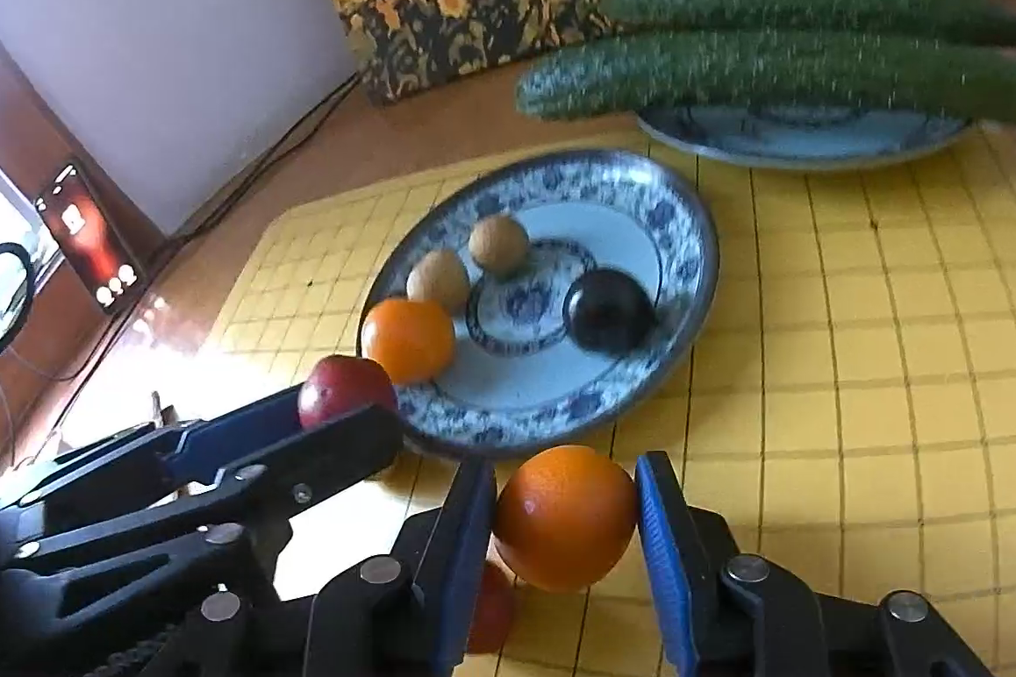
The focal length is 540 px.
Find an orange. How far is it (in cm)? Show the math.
Location: (564, 521)
Edges: (505, 485), (623, 552)
Apparent size = √((623 - 505)² + (552 - 485)²) = 136 px
Physical size ≈ 2.9 cm
Depth = focal length · physical size / apparent size = 540 · 2.9 / 136 = 11.5 cm
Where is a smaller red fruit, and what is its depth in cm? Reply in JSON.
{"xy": [339, 387], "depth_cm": 14.7}
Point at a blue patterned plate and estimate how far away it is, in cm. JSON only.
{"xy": [749, 137], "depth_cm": 21.8}
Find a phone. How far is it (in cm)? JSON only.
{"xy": [120, 267], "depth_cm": 41.0}
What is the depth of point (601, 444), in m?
0.17
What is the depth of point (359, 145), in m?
0.38
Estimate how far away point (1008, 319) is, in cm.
14.0
